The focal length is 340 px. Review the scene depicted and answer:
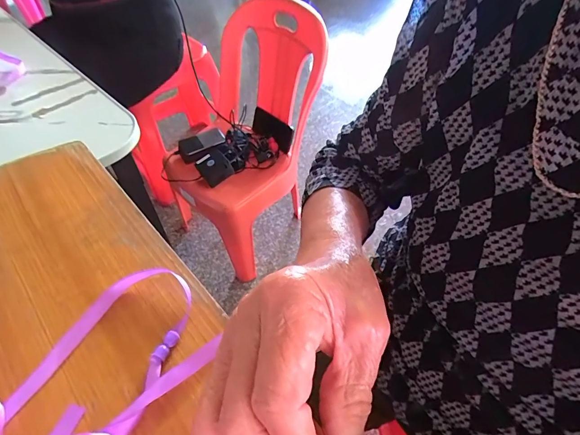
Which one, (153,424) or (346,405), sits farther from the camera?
(153,424)

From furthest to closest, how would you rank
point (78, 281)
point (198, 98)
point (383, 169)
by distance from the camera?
point (198, 98)
point (383, 169)
point (78, 281)

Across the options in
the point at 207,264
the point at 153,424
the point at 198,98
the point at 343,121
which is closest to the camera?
the point at 153,424

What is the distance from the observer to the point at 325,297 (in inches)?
5.70

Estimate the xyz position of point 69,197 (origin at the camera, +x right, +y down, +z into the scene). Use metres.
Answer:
(-0.198, -0.018, 0.307)

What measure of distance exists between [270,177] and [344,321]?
78.2cm

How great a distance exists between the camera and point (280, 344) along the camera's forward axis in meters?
0.128

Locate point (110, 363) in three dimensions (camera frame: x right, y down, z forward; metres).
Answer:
(-0.113, 0.092, 0.215)

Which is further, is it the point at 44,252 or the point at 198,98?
the point at 198,98

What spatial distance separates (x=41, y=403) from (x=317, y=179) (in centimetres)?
25.0

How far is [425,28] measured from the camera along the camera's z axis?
230 millimetres

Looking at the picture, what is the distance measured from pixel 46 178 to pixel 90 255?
0.370ft

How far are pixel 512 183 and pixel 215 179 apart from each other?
783 millimetres

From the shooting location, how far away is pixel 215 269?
3.672 ft

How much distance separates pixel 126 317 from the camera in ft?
0.778

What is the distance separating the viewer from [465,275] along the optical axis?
22.8 centimetres

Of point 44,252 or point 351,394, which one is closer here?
point 351,394

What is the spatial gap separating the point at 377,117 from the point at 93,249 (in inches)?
10.02

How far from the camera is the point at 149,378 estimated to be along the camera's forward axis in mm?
205

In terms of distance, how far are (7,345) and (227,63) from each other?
3.043 ft

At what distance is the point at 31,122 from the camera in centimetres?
45.1

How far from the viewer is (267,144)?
0.997 meters

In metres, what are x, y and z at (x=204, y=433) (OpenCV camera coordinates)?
(-0.035, 0.090, 0.141)
